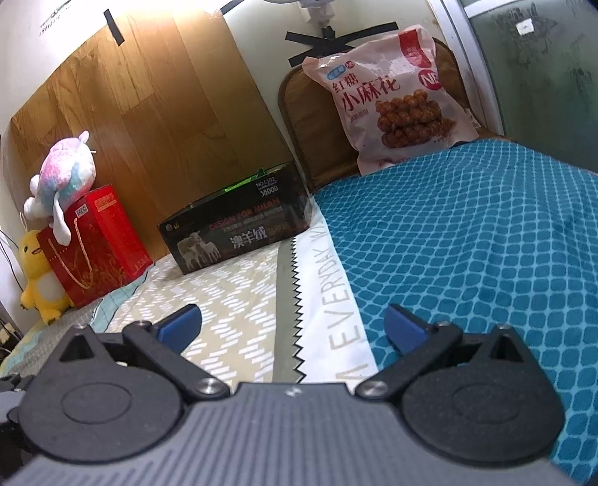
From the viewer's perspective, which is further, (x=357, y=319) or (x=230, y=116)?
(x=230, y=116)

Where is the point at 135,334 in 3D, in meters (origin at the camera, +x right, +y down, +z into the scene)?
(-0.048, 0.031, 0.072)

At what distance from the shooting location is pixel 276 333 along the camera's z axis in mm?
182

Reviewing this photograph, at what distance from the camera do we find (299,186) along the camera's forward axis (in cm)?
36.8

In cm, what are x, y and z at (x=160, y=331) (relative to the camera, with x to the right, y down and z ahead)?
(-4.7, 3.6, 8.8)

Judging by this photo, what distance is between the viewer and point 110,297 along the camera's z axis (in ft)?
1.338

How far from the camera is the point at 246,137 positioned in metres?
0.478

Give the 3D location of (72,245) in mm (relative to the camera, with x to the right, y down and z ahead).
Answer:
(-437, 22, 423)

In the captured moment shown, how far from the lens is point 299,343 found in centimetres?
16.1

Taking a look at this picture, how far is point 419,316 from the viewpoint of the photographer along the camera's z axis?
5.52 inches

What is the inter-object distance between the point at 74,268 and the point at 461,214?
651 mm

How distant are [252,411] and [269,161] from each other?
19.28 inches

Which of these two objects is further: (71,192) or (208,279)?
(71,192)

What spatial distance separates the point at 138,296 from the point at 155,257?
0.215 meters

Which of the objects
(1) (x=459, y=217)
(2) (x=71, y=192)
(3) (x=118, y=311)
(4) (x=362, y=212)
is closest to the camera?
(1) (x=459, y=217)

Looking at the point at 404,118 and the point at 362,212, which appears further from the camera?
the point at 404,118

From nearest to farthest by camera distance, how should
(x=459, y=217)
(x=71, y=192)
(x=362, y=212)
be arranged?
(x=459, y=217), (x=362, y=212), (x=71, y=192)

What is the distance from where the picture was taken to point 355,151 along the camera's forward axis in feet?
1.544

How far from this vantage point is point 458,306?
0.428ft

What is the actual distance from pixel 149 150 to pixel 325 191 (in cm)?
35.4

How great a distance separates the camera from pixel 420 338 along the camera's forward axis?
85 mm

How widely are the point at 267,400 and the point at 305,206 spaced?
32.8 cm

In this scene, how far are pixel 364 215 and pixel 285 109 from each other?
28.2cm
